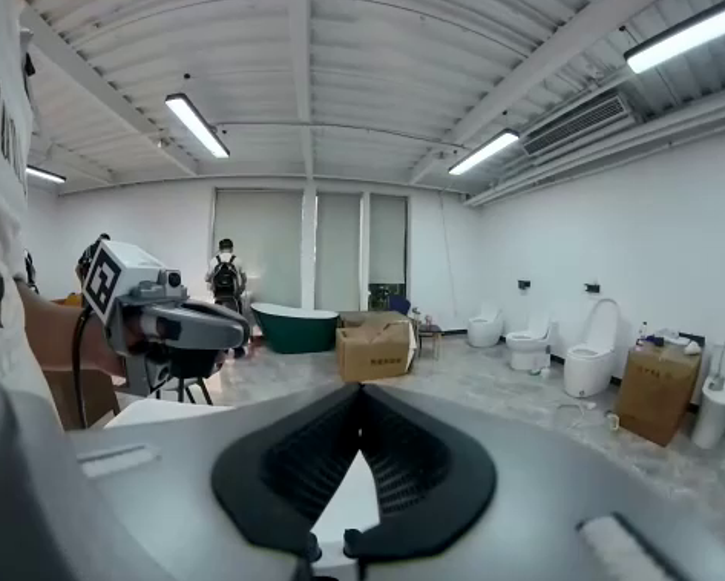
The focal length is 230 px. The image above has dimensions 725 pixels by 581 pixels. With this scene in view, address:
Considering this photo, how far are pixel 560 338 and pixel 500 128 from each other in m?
2.839

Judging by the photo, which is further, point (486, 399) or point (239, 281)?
point (239, 281)

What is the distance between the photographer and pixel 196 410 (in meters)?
0.912

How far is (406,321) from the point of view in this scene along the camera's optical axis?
104.05 inches

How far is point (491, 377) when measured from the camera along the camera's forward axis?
247.8 centimetres

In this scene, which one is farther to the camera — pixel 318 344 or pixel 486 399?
pixel 318 344

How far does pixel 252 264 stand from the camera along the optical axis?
12.320 ft

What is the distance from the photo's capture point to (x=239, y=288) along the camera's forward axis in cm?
287.0

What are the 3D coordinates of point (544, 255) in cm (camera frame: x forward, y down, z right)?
(288.8, -48.2, 269.1)

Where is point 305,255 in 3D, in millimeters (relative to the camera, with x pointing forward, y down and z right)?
(3855, -594, -965)

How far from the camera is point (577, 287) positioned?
2.378 m

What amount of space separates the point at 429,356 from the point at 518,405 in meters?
1.485

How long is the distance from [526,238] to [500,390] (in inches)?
96.13

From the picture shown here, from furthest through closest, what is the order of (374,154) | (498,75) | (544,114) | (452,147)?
(374,154)
(452,147)
(544,114)
(498,75)

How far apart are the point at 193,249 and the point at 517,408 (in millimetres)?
4987

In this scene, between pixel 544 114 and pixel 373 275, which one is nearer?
pixel 544 114

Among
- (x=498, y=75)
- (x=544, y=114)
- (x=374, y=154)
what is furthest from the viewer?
(x=374, y=154)

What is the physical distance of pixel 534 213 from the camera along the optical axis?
3.016 m

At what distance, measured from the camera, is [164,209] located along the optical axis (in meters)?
3.317

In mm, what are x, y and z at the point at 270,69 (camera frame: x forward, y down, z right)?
(1410, -1862, -791)

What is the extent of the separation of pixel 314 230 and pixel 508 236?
3.381 m

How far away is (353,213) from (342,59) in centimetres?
269.7

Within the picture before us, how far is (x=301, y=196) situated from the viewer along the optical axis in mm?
3807
